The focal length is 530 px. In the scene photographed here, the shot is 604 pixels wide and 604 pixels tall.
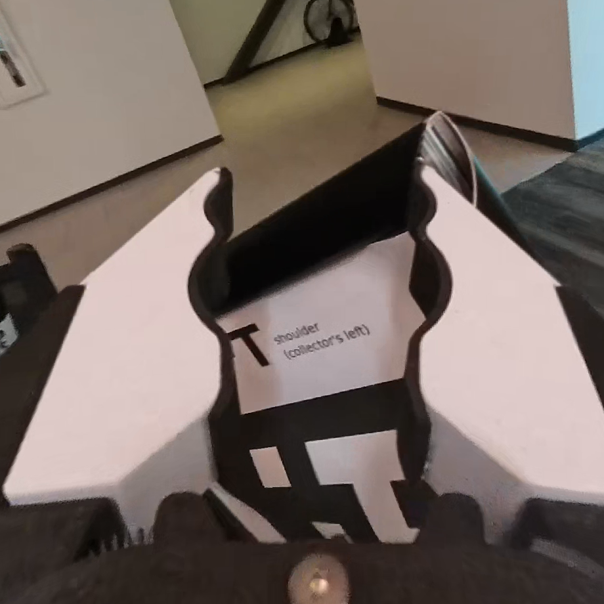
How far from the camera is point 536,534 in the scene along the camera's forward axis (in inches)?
2.55

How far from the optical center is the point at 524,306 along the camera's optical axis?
8.8 centimetres

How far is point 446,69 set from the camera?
10.541 ft

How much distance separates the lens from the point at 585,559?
0.195 ft

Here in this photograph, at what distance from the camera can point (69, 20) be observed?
3.801 m

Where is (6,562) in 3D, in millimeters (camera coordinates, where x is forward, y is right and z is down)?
(61, -30, 26)

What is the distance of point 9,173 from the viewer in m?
4.172

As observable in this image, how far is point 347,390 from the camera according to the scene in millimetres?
209

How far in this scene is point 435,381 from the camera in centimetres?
7.6

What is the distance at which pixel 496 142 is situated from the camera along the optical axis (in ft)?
9.957
